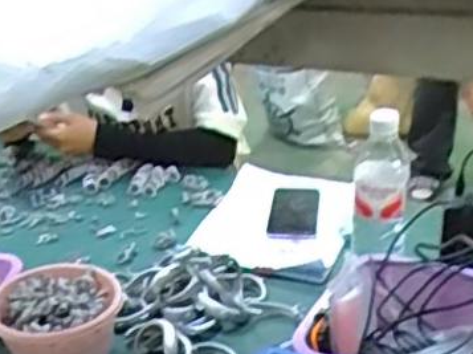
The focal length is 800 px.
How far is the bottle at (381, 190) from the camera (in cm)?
93.6
